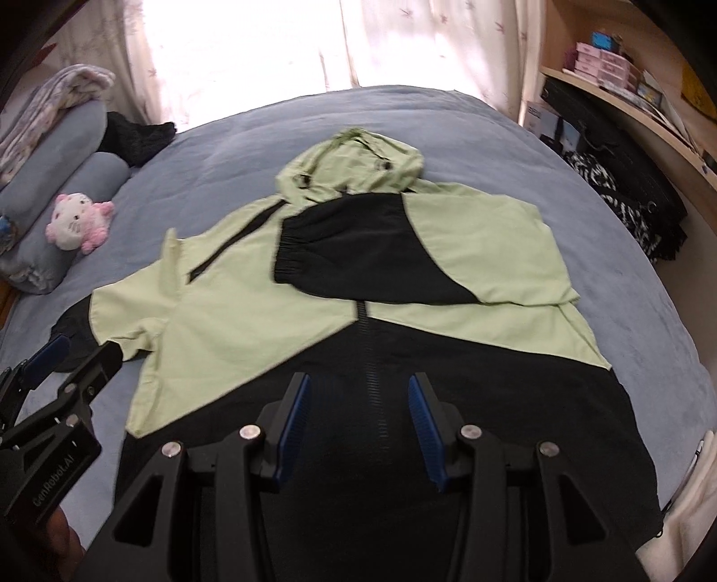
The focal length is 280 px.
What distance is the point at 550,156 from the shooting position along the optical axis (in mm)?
509

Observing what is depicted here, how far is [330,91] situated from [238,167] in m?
0.695

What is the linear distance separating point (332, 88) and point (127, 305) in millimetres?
1173

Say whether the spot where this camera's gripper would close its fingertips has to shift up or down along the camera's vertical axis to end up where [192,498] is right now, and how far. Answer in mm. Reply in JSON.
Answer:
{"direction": "down", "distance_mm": 19}

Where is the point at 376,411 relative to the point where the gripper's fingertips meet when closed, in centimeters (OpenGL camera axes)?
(1.4, -5.3, -9.0)

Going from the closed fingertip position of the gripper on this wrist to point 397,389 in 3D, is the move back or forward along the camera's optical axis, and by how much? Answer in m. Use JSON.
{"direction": "forward", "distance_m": 0.102}

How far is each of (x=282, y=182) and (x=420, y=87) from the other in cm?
88.2

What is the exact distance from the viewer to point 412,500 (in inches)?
6.66

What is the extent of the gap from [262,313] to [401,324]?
0.512ft

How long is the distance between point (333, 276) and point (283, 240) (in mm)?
94

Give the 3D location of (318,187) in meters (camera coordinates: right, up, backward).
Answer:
(-0.065, 0.198, -0.418)

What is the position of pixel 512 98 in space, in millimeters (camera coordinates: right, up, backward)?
(699, 939, -804)

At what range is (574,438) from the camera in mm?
170

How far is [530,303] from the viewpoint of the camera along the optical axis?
10.76 inches

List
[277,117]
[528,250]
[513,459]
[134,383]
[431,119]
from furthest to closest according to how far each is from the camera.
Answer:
[277,117], [431,119], [528,250], [134,383], [513,459]

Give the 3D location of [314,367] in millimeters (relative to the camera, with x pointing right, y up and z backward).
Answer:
(-41, -58, -251)

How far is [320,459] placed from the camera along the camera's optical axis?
0.642 feet

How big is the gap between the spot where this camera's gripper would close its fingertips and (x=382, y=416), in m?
0.105

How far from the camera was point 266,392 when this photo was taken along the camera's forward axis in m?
0.236

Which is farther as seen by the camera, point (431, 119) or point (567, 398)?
point (431, 119)

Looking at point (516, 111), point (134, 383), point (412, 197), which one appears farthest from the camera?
point (516, 111)

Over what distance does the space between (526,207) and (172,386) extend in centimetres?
56.9

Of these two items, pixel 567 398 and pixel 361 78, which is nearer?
pixel 567 398

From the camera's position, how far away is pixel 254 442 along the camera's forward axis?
7.0 cm

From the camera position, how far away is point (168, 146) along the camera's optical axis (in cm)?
75.7

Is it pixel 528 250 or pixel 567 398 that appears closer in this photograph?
pixel 567 398

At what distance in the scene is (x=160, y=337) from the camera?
0.271 meters
